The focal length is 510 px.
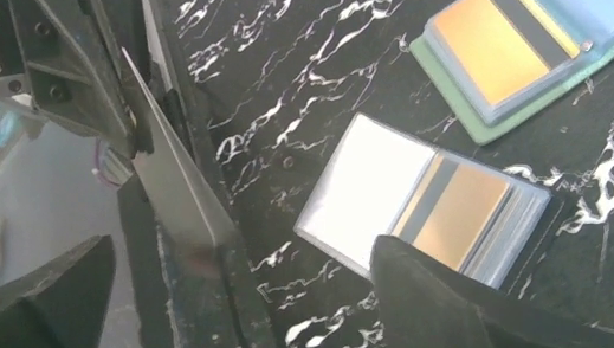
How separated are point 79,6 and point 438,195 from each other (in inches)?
8.87

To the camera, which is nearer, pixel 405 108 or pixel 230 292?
pixel 405 108

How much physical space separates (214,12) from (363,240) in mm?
378

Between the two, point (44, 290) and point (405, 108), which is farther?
point (405, 108)

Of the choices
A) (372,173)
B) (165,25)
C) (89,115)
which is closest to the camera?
(89,115)

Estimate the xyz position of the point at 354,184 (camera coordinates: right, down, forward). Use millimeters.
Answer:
(31, 7, 356)

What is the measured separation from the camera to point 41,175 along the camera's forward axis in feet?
2.546

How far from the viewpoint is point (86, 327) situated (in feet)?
0.400

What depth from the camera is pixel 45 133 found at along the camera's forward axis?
82.8 cm

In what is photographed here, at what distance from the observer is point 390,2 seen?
1.402 ft

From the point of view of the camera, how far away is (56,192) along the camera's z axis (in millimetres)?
722

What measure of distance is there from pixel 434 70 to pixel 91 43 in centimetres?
24.7

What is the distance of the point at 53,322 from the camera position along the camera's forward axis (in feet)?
0.329

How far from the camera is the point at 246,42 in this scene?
0.539 metres

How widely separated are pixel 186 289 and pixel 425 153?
260 millimetres

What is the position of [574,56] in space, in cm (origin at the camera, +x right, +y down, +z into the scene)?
(14.9, -6.6, 30.7)

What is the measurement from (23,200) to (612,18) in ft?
2.684

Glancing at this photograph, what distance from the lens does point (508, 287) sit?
0.970ft

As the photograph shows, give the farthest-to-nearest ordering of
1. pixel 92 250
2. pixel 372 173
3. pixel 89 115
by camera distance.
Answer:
pixel 372 173 → pixel 89 115 → pixel 92 250

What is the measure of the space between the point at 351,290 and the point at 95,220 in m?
0.397

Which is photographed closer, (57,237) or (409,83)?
(409,83)

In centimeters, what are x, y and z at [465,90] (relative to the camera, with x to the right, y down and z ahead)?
(10.0, -5.3, 34.1)

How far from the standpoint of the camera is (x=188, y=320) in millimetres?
457
